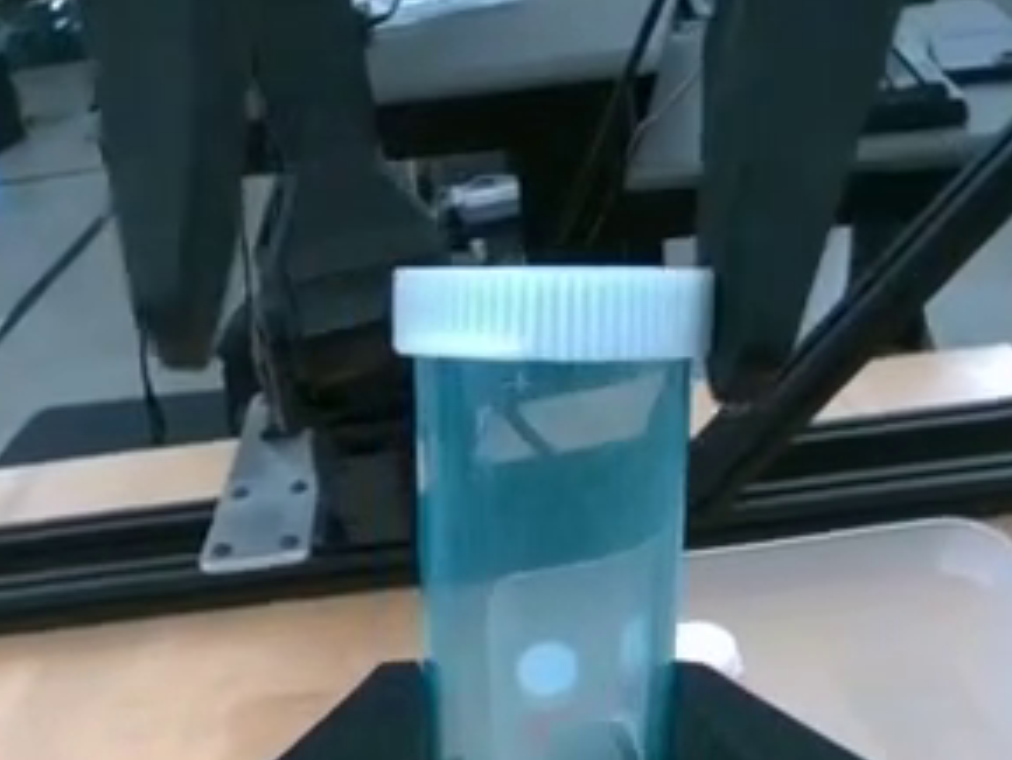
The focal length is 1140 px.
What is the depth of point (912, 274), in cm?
44.8
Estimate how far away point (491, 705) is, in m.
0.10
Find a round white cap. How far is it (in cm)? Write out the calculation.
Position in the image: (474, 313)
Edge pixels: (393, 315), (709, 315)
Apparent size = 709 − 393 = 316 px
True size ≈ 2.5 cm
Depth = focal length × true size / apparent size = 1140 × 2.5 / 316 = 9.0 cm
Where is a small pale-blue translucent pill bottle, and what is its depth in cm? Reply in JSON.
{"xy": [551, 348], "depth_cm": 8.6}
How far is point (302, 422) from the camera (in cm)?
50.6
